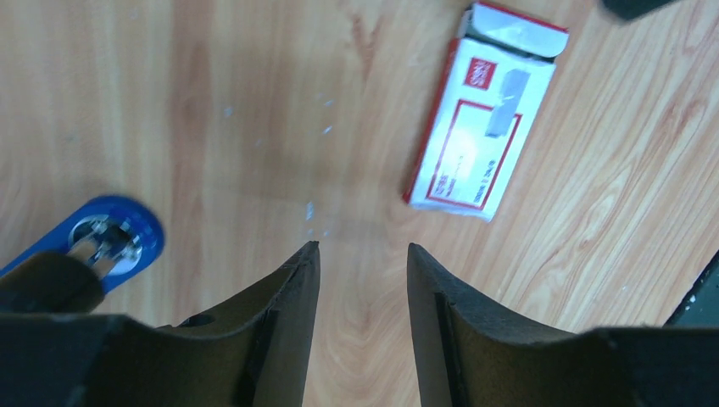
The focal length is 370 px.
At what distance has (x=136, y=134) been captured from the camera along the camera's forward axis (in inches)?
5.80

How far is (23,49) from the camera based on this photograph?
0.132 meters

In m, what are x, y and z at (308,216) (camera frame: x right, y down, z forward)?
(-0.026, 0.004, 0.168)

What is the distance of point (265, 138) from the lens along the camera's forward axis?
15.2 cm

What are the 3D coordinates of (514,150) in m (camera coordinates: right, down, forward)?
(0.060, -0.023, 0.148)

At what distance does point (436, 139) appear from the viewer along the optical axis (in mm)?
144

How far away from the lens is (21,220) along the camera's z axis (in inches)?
6.29

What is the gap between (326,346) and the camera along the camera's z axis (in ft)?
0.660

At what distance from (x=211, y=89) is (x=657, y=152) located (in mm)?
195

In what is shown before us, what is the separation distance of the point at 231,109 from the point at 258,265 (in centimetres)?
7.4

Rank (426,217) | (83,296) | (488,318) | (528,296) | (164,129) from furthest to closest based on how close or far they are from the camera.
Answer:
(528,296) > (426,217) > (164,129) > (83,296) > (488,318)

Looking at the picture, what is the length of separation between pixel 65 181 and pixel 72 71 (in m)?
0.047

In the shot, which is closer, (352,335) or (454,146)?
(454,146)

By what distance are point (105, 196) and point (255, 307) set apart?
0.119 metres

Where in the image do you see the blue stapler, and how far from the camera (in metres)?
(102, 242), 0.151 metres

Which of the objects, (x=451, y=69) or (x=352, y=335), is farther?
(x=352, y=335)

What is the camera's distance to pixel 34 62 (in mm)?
134

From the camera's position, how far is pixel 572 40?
0.142 metres
